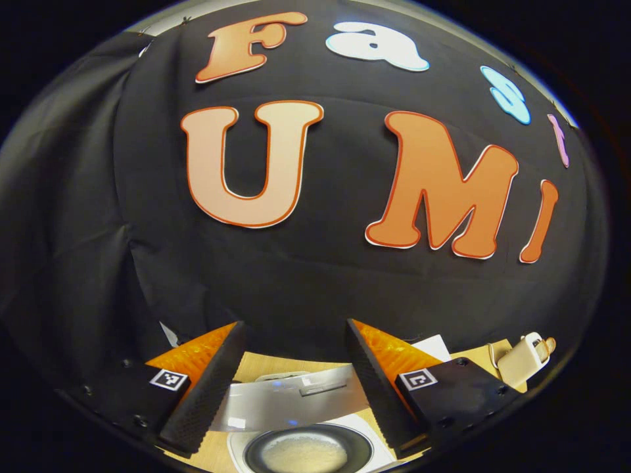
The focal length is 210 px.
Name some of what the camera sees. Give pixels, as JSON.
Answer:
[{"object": "white rice cooker", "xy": [294, 453]}]

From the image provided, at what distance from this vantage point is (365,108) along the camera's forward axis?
0.32 meters

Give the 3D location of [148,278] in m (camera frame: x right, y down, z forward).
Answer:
(-0.575, 0.166, 0.547)

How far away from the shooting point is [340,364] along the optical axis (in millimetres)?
495

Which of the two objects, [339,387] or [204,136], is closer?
[339,387]

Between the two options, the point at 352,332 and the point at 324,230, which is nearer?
the point at 352,332

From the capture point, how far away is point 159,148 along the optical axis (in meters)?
0.39

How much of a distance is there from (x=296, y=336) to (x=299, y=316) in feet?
0.34

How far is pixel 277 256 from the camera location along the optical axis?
459 mm

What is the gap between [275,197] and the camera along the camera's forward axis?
0.41 meters

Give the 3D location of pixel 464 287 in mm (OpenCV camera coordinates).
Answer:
(410, 153, 453)

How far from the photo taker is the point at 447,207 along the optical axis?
378mm

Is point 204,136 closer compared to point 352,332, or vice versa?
point 352,332

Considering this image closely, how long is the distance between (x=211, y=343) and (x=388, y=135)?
42.5 centimetres

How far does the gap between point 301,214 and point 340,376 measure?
0.34 m

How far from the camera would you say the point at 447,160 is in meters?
0.34

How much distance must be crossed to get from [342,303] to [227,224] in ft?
1.15

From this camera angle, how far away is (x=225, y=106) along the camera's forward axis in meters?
0.33
